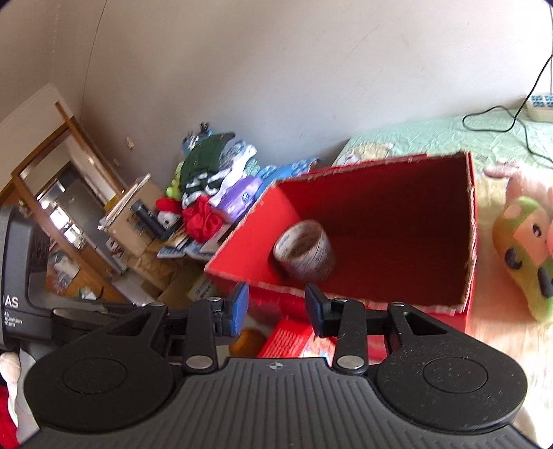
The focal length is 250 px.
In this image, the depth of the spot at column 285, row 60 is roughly 66.5cm.
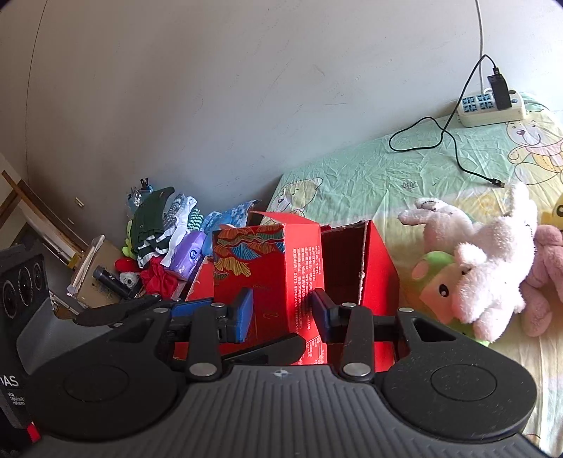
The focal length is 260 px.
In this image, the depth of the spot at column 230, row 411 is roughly 4.3cm.
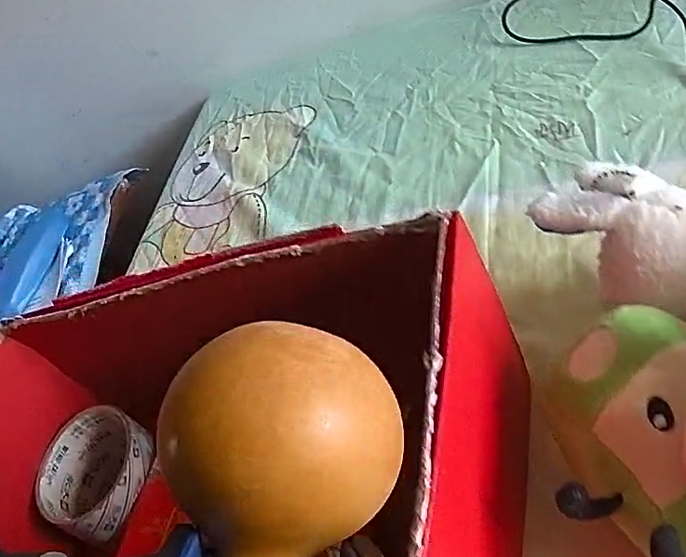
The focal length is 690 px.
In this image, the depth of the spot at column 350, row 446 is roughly 12.8cm.
